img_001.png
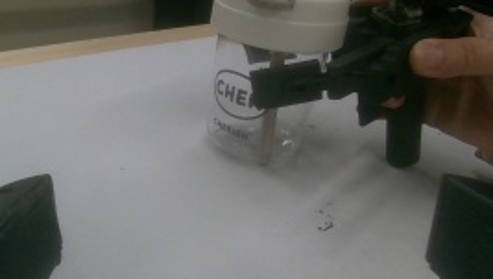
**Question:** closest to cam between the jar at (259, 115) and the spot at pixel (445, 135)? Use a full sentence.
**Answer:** Of the jar at (259, 115) and the spot at pixel (445, 135), the shallower in depth is the jar at (259, 115).

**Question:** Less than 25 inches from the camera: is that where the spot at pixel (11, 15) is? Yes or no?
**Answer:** no

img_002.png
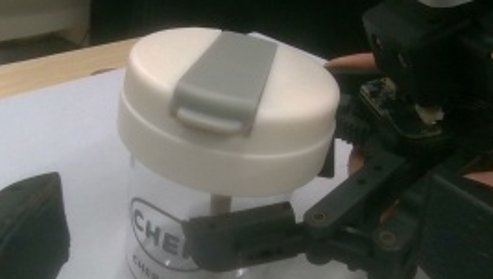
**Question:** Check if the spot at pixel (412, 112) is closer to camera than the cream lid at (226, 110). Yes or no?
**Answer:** no

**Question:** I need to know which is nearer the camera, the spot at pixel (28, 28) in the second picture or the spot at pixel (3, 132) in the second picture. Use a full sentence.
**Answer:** Comparing the spot at pixel (28, 28) in the second picture with the spot at pixel (3, 132) in the second picture, the nearer to the camera is the spot at pixel (3, 132) in the second picture.

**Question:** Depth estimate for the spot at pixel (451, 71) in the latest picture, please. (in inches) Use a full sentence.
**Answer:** The image puts the spot at pixel (451, 71) in the latest picture at a depth of 5.7 inches.

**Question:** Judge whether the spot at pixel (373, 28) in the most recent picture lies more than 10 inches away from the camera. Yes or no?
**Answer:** no

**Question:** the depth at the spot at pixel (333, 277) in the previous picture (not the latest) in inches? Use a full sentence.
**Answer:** The spot at pixel (333, 277) in the previous picture (not the latest) lies at roughly 8.0 inches from the camera.

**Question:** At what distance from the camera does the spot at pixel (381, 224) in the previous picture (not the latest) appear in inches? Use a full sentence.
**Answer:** The spot at pixel (381, 224) in the previous picture (not the latest) has a depth from the camera of 9.9 inches.

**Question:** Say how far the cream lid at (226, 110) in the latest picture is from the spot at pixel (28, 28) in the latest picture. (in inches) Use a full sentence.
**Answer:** The distance from the cream lid at (226, 110) in the latest picture to the spot at pixel (28, 28) in the latest picture is 68.0 inches.

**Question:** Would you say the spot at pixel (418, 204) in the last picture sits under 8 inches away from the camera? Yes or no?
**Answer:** yes

